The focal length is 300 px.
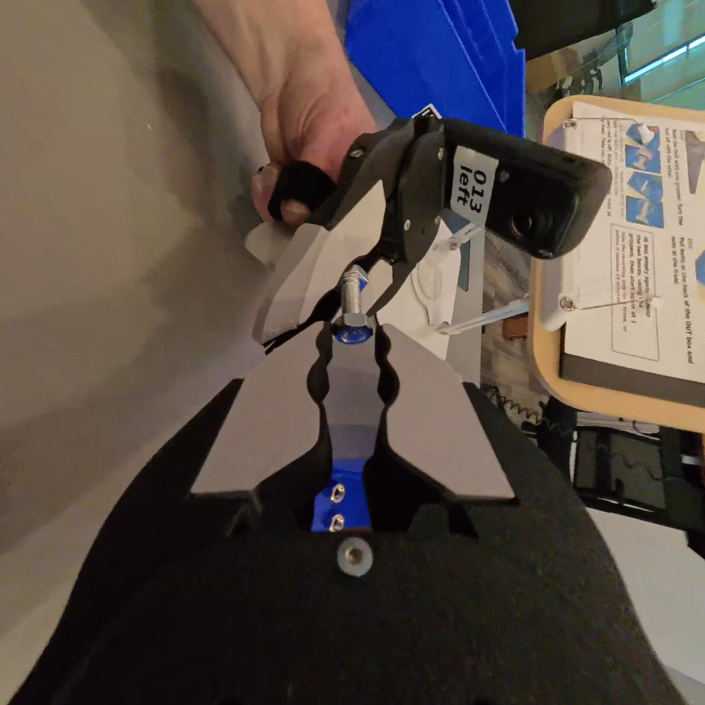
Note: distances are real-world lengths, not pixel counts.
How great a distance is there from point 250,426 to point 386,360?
48 mm

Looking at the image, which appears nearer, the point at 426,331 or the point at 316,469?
the point at 316,469

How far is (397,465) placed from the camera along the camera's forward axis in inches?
2.70

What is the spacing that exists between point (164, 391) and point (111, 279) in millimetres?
74

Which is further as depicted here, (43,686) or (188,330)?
(188,330)

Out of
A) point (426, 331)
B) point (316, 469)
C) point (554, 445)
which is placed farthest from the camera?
point (554, 445)

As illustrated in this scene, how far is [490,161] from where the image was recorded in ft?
0.498

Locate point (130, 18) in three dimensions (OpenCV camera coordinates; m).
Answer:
(-0.141, -0.212, 0.187)

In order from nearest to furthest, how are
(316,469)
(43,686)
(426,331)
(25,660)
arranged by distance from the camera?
(43,686) → (316,469) → (25,660) → (426,331)

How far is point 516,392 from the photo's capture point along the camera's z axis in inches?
111.90

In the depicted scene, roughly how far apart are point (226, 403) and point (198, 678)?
5.5 centimetres

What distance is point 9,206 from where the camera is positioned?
14.9cm

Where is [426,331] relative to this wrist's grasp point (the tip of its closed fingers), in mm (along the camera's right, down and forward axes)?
(103, -19, 272)

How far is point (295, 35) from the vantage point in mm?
161

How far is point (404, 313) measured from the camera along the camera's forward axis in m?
0.377

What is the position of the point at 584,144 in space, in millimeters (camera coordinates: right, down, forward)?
(231, -208, 295)

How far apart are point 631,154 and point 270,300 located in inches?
15.68

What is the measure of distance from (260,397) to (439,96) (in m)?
0.435

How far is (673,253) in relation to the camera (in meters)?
0.269

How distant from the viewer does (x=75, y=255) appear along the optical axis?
0.542ft

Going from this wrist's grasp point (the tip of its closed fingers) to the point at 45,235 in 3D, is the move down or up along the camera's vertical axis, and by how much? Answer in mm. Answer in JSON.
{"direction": "up", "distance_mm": 51}

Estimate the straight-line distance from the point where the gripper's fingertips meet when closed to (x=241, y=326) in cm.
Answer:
12.5

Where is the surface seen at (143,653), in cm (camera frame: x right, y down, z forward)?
(-2.8, 4.0, 3.9)

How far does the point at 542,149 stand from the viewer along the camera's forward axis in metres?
0.142

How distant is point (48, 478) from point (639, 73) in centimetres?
661.9

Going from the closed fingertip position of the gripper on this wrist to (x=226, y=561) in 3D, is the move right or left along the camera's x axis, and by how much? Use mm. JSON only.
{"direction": "left", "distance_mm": 21}
